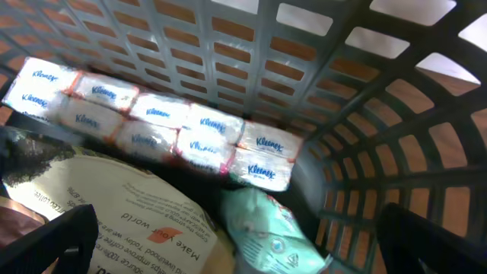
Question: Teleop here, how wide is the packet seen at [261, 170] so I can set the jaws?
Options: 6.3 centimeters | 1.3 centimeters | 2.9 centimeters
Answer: 2.9 centimeters

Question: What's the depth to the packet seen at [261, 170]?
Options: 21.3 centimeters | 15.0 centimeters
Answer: 21.3 centimeters

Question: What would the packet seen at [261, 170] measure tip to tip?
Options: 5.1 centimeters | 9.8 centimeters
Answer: 5.1 centimeters

